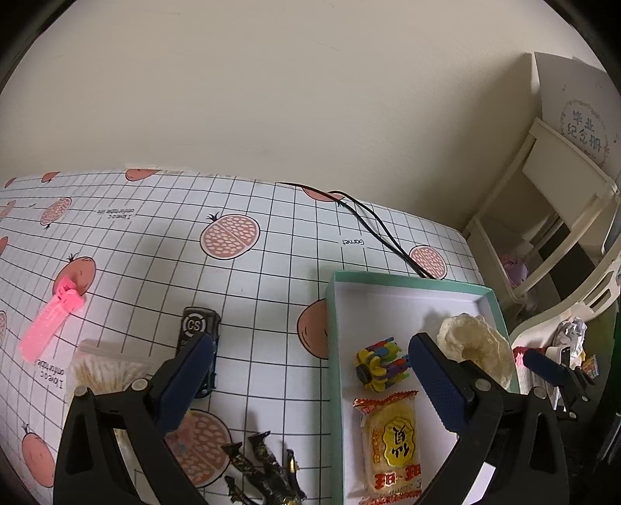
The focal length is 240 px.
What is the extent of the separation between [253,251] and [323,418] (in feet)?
0.570

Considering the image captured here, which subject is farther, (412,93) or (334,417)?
(412,93)

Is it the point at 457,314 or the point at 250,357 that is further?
the point at 457,314

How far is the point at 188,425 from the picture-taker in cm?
13.1

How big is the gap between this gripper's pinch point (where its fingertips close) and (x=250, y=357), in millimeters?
78

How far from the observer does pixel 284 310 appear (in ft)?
0.694

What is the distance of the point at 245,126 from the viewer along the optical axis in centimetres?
30.3

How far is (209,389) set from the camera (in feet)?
0.479

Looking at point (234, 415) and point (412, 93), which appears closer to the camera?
point (234, 415)

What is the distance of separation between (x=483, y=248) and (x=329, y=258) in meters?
0.345

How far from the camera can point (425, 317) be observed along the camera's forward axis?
234mm

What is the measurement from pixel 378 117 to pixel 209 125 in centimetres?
25.2

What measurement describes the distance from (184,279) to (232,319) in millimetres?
63

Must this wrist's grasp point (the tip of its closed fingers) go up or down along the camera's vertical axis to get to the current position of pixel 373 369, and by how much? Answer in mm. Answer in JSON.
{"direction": "down", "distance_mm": 43}

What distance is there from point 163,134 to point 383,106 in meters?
0.342

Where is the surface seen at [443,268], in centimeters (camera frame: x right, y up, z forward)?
(18.9, -0.4, 30.0)

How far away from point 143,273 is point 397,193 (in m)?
0.403

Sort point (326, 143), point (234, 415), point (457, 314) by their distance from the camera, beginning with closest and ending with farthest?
point (234, 415) < point (457, 314) < point (326, 143)

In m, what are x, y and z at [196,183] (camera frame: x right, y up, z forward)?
(-0.154, 0.112, 0.288)

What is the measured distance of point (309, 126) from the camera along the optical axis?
30.0 cm

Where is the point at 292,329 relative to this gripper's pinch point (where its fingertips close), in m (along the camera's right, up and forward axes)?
(-0.015, -0.021, 0.071)

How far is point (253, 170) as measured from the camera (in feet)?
1.159

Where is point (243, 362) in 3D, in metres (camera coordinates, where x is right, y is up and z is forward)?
(-0.052, -0.077, 0.175)

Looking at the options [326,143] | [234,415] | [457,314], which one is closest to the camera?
[234,415]

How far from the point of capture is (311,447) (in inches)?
5.67

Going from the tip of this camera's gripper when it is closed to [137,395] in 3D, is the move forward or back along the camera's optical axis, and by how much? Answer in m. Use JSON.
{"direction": "back", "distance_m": 0.076}

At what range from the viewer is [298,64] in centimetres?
23.0
